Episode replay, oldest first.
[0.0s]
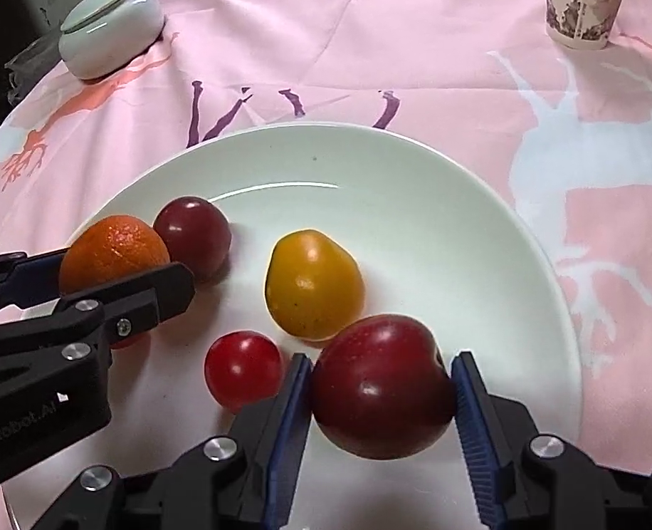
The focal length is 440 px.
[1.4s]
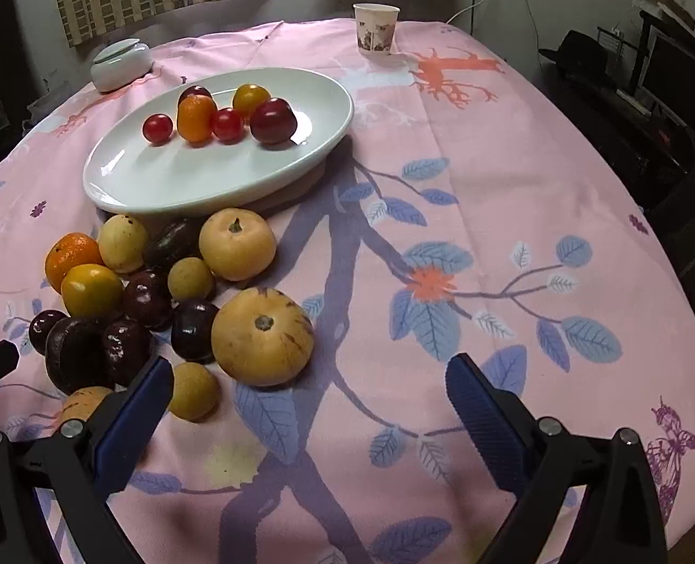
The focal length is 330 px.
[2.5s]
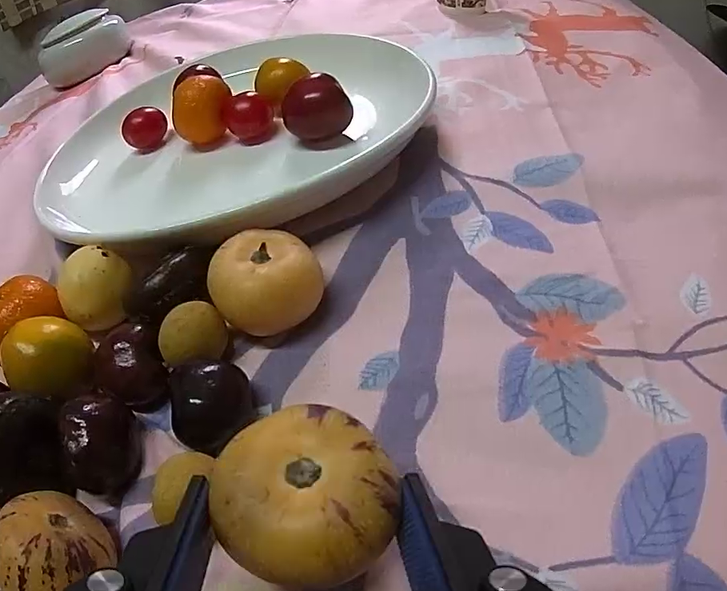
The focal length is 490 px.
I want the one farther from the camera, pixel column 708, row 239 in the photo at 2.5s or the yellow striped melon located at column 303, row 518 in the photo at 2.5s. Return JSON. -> {"estimate": "pixel column 708, row 239 in the photo at 2.5s"}
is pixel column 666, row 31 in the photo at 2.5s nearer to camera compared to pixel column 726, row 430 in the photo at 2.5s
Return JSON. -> {"estimate": false}
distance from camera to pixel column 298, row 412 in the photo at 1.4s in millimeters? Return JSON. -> {"estimate_mm": 143}
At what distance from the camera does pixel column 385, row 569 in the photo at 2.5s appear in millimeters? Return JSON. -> {"estimate_mm": 122}
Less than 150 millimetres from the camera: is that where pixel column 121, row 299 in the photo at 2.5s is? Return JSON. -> {"estimate": false}
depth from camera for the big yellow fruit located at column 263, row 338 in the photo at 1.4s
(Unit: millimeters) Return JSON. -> {"estimate_mm": 134}
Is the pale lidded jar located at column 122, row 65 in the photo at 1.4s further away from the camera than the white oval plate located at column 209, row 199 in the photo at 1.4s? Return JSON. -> {"estimate": true}
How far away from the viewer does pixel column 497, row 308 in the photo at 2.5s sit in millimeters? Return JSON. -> {"estimate_mm": 183}
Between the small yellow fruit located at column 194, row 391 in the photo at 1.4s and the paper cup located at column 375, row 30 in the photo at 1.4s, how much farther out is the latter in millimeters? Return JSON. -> {"estimate_mm": 264}
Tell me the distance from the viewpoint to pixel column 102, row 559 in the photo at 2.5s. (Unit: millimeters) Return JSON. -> {"estimate_mm": 113}
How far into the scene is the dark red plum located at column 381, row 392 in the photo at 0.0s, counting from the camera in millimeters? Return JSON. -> {"estimate_mm": 103}
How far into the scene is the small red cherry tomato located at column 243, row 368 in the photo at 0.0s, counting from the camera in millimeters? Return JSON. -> {"estimate_mm": 153}
